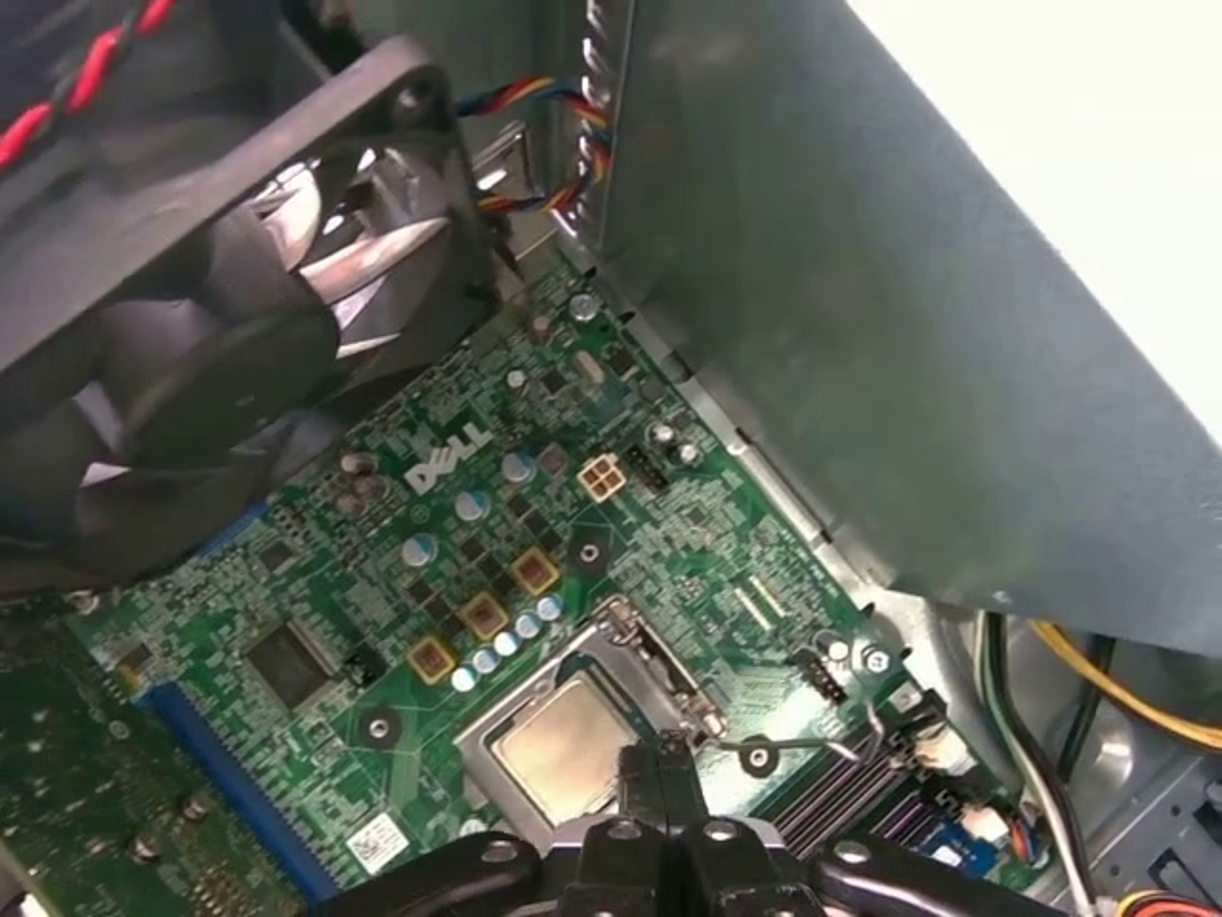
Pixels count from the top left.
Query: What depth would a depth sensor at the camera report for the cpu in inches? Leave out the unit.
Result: 8.2
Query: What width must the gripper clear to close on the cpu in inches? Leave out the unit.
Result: 1.3
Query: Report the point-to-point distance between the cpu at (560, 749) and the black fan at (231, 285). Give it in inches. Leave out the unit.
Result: 5.9
